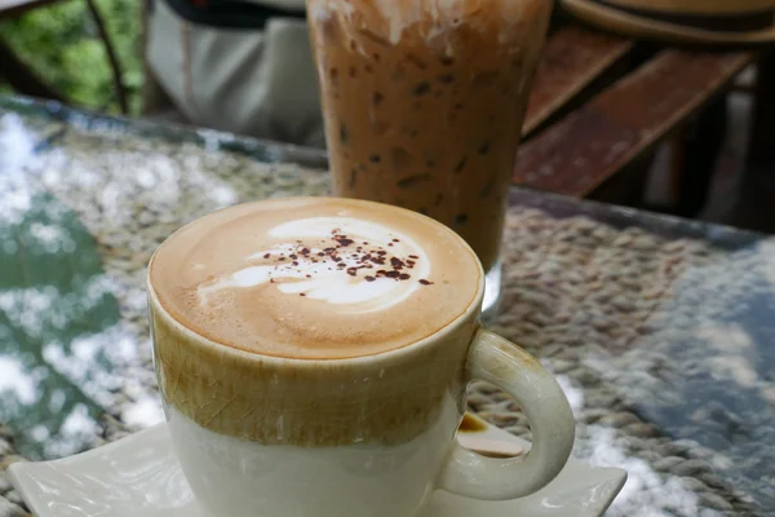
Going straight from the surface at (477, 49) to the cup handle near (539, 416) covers 13.9 cm.
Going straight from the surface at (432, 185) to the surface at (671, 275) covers 11.0 cm.
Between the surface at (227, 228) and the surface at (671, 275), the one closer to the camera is the surface at (227, 228).
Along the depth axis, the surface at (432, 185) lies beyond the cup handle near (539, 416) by 11.0 cm.
